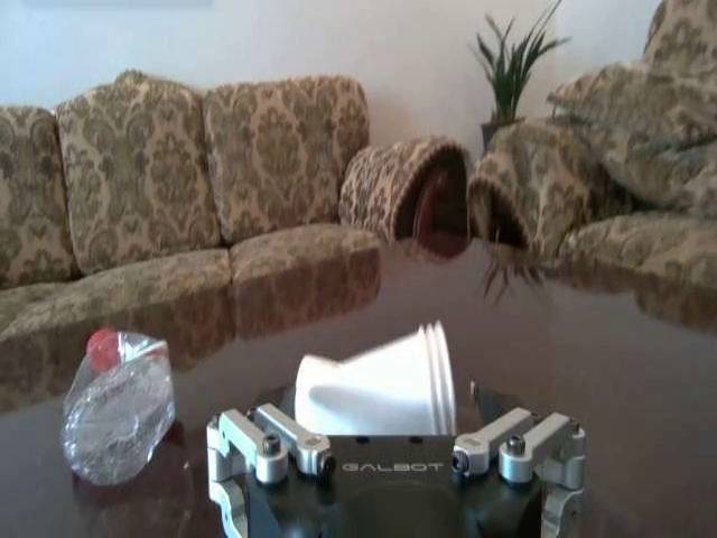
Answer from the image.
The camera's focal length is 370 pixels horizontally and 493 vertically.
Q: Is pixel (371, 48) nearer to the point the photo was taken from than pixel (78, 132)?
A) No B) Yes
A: A
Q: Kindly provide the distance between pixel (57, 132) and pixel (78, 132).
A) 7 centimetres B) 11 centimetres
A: A
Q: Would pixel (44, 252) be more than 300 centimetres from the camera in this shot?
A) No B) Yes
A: A
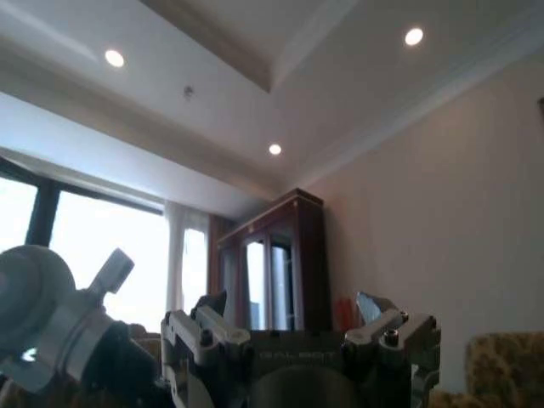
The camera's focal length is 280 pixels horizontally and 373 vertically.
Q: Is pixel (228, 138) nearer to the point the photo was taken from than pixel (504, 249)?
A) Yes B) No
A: B
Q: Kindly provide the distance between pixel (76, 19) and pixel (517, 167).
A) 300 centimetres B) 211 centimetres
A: A
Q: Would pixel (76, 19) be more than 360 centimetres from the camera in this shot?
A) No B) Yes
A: A
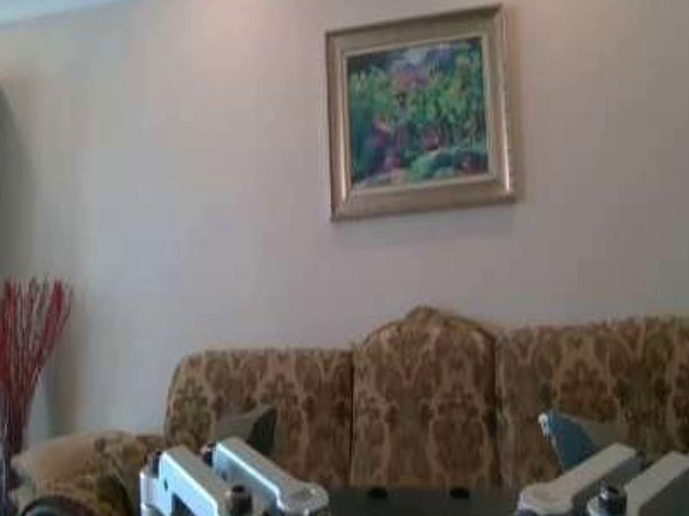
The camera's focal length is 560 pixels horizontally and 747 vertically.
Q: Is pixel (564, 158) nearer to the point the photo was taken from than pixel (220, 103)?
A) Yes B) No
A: A
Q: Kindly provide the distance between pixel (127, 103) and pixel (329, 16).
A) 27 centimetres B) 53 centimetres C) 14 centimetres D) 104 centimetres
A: D
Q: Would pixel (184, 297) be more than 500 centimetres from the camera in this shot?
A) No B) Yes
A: A
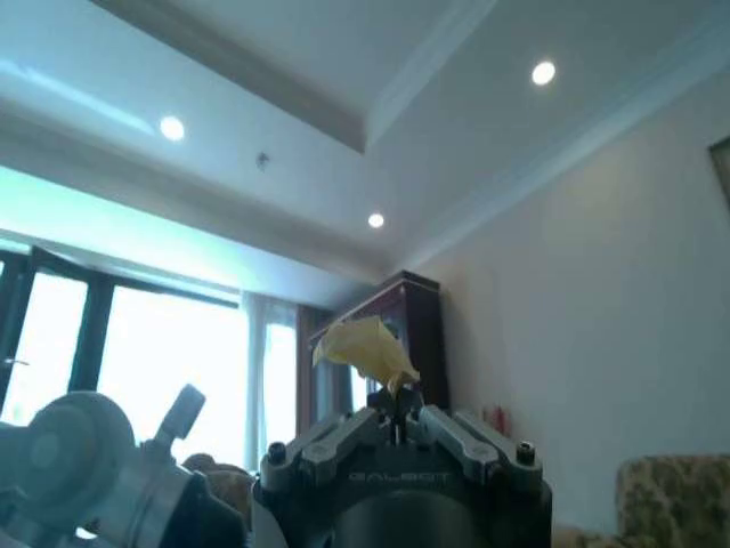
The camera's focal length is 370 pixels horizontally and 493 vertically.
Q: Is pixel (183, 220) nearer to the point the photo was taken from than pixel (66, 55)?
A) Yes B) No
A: B
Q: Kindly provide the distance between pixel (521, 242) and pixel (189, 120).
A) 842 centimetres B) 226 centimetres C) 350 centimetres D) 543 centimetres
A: B
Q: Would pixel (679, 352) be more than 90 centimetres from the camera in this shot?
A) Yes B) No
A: A
